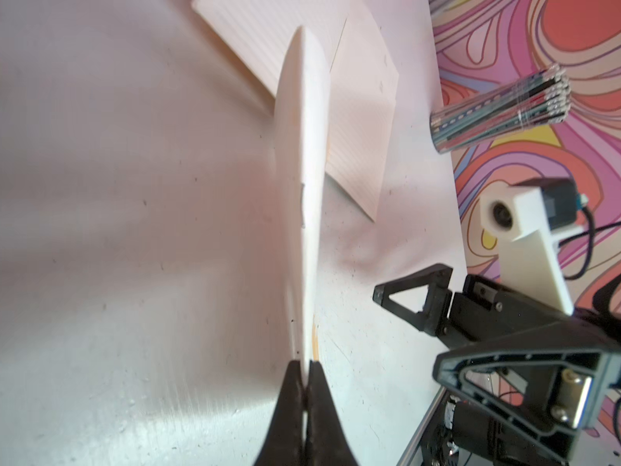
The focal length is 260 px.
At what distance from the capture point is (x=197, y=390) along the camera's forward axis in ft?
0.56

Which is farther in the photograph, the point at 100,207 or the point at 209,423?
the point at 209,423

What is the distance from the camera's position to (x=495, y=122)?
0.46 meters

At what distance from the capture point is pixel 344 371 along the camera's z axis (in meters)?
0.28

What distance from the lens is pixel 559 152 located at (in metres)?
0.53

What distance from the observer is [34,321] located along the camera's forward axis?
0.12 metres

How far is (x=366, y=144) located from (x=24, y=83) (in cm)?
30.8

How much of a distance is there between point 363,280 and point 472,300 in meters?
0.11

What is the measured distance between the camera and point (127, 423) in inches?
5.61

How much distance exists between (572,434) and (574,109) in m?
0.60

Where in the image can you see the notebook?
(302, 161)

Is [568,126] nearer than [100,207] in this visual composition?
No

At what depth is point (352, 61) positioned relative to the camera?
1.083 ft

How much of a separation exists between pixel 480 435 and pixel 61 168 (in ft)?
1.83

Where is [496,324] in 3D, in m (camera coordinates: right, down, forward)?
(0.147, 0.068, 0.213)

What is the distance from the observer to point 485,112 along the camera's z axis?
17.98 inches

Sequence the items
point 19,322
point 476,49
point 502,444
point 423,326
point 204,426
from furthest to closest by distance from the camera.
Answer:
point 476,49, point 502,444, point 423,326, point 204,426, point 19,322

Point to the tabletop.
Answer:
[89,262]

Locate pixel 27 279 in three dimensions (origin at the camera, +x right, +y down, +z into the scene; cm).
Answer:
(-13.3, 2.0, 11.8)
